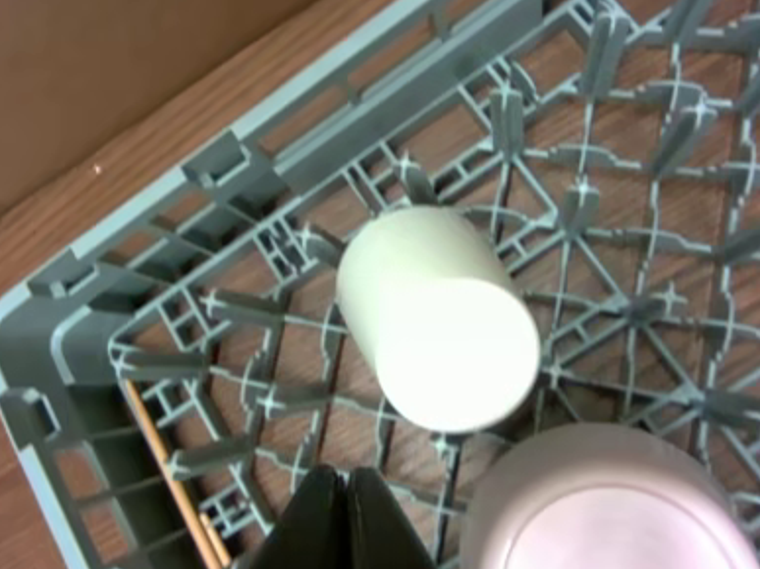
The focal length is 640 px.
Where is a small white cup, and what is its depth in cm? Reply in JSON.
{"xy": [436, 316], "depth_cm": 20.9}
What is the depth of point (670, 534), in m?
0.222
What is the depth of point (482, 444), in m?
0.328
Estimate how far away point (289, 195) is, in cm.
36.6
